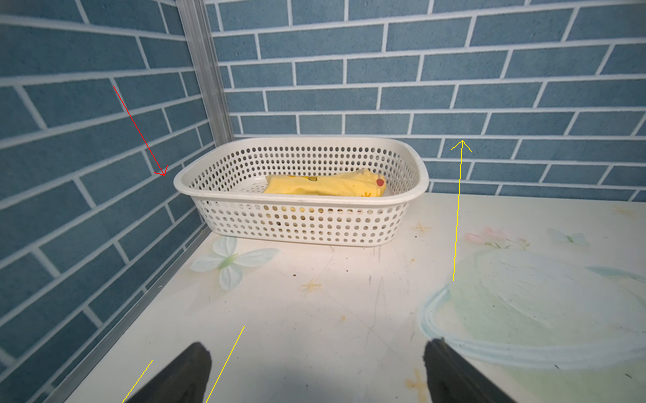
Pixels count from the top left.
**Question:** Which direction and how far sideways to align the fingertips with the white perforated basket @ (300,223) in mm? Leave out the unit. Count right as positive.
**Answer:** -22

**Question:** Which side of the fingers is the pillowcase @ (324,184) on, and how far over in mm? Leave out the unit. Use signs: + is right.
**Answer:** +12

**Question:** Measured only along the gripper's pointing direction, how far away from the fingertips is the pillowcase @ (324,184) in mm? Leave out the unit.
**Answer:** 274

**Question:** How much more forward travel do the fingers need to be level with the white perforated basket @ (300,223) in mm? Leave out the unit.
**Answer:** 200

